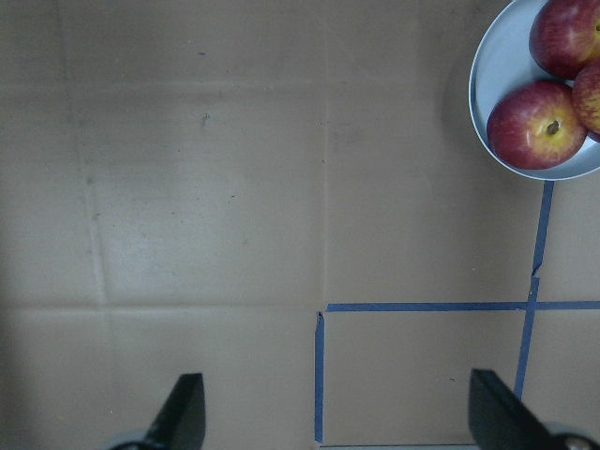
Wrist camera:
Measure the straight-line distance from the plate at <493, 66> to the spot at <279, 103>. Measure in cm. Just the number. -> 20.8
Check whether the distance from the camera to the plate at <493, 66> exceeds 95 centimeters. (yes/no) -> No.
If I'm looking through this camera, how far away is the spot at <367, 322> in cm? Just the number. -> 49.5
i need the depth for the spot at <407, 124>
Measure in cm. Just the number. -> 43.5
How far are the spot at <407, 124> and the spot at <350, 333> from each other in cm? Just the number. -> 23.9
